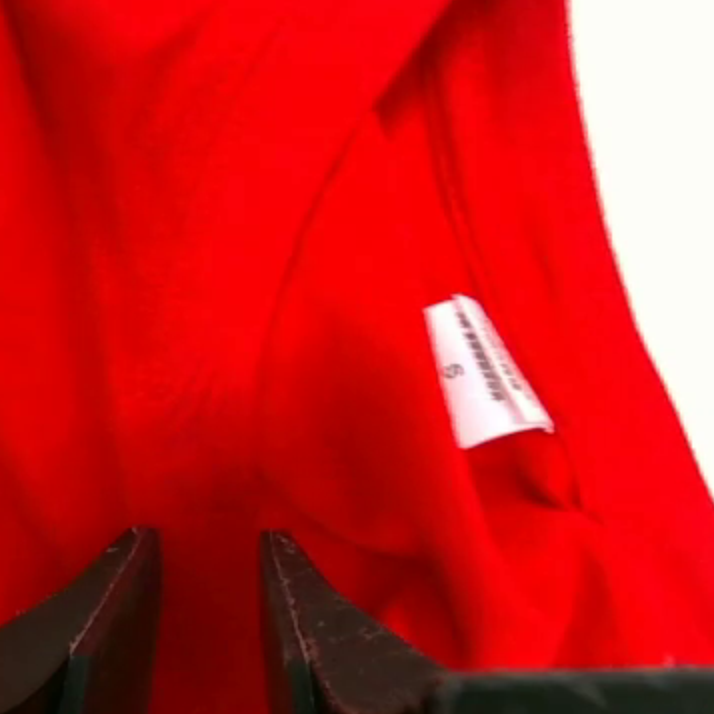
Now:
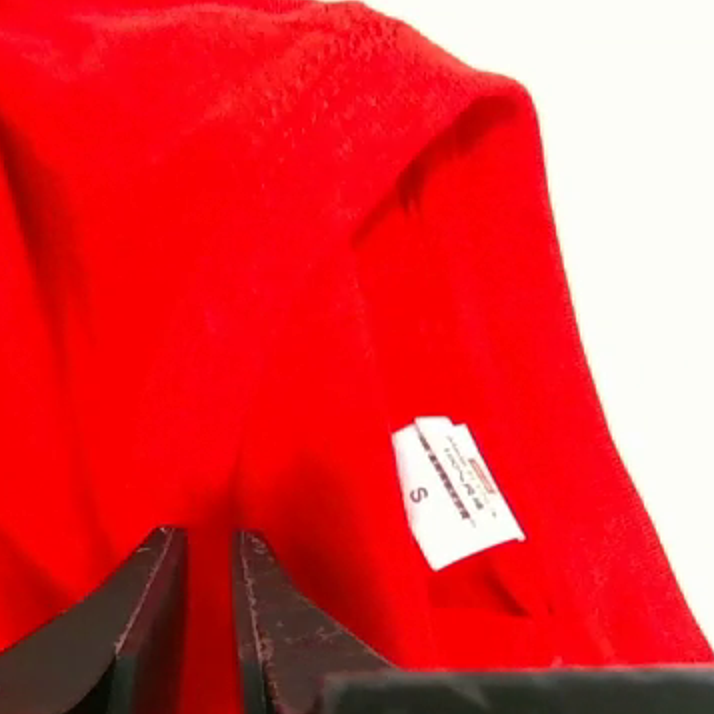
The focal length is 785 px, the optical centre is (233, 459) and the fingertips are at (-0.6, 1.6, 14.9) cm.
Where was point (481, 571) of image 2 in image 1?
[509, 456]
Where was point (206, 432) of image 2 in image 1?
[229, 327]
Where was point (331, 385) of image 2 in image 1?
[356, 272]
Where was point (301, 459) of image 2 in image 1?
[331, 343]
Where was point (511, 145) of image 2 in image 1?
out of view
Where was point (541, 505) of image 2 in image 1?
[568, 396]
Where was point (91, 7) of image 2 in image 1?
out of view
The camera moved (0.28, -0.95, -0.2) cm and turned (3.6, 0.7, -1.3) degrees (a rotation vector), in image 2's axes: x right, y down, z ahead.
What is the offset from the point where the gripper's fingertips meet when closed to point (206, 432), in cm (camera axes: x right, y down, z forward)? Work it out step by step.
Match in image 1: (229, 327)
Lens distortion: small
Without the rotation = (229, 327) rotated by (-3.6, -0.7, 1.3) degrees = (222, 377)
Parallax in y = 377 - 432 = -55 px
Pixels from centre = 377 - 459 = -82 px
Depth = (focal length * move down - pixels from centre * move ahead) / parallax = (785 * (-0.95) - (-82) * (-0.2)) / (-55) = (-745.75 - 16.4) / (-55) = -762.15 / (-55) = 13.9 cm
Right of the camera = (x - centre x) * depth / focal length = (206 - 233) * 13.9 / 785 = -0.5 cm
Down from the camera = (y - centre y) * depth / focal length = (432 - 459) * 13.9 / 785 = -0.5 cm
Offset = (right, down, depth) - fingertips = (-0.5, -0.5, 13.9) - (-0.6, 1.6, 14.9) = (0.1, -2.1, -1.0) cm
Between the fingers? no
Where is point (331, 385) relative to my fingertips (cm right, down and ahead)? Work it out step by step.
Match in image 1: (356, 272)
Lens distortion: small
Without the rotation = (356, 272) rotated by (-3.6, -0.7, 1.3) degrees = (348, 326)
Parallax in y = 326 - 385 = -59 px
Pixels from centre = 326 - 459 = -133 px
Depth = (focal length * move down - pixels from centre * move ahead) / parallax = (785 * (-0.95) - (-133) * (-0.2)) / (-59) = (-745.75 - 26.6) / (-59) = -772.35 / (-59) = 13.1 cm
Right of the camera = (x - centre x) * depth / focal length = (331 - 233) * 13.1 / 785 = 1.6 cm
Down from the camera = (y - centre y) * depth / focal length = (385 - 459) * 13.1 / 785 = -1.2 cm
Offset = (right, down, depth) - fingertips = (1.6, -1.2, 13.1) - (-0.6, 1.6, 14.9) = (2.2, -2.8, -1.8) cm
Between the fingers? no
